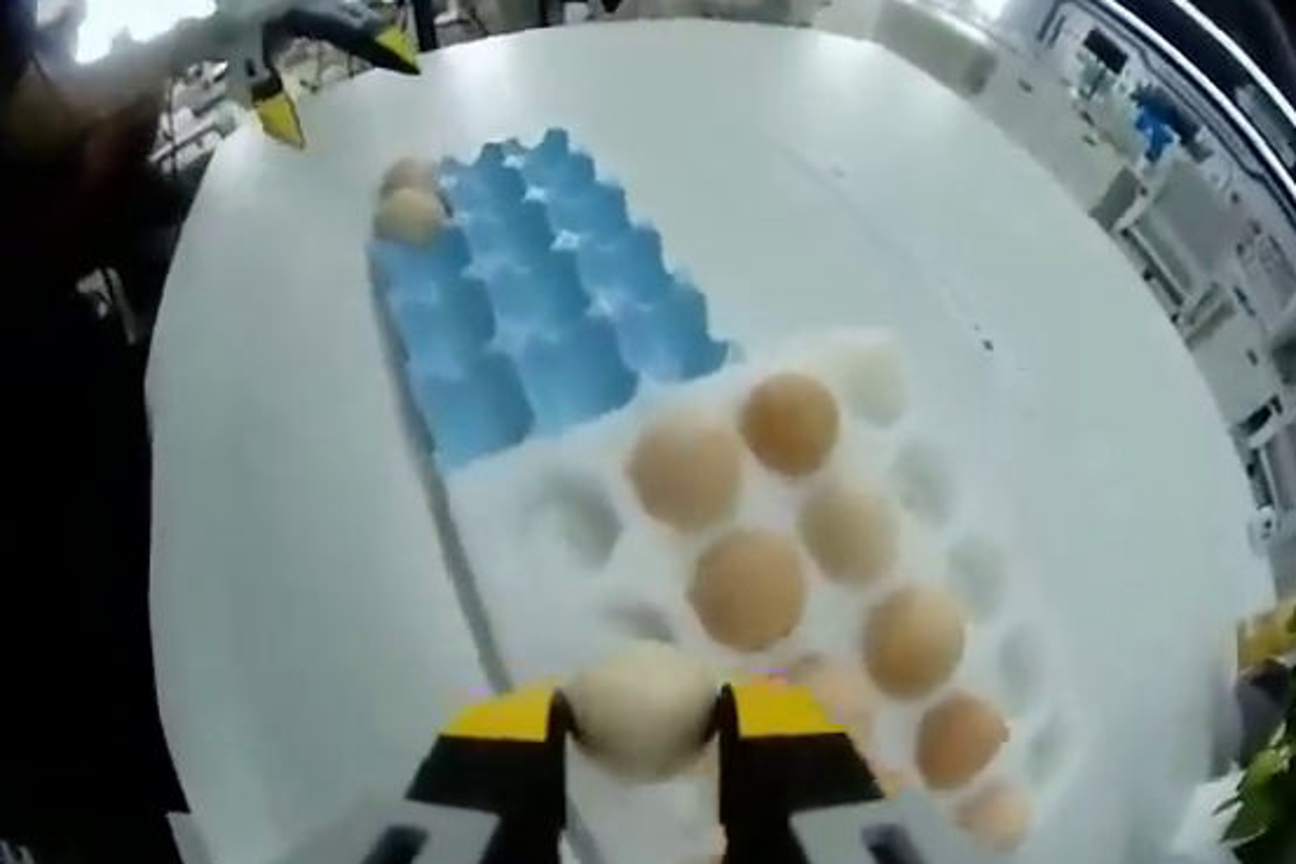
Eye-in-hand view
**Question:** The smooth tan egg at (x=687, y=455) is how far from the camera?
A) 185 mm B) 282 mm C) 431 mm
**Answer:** A)

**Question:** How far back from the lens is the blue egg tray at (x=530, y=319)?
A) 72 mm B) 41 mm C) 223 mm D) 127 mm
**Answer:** C)

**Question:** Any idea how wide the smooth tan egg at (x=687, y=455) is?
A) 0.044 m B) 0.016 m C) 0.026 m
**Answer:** A)

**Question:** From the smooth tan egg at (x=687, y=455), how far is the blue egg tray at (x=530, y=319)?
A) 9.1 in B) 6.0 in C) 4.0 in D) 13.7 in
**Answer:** C)

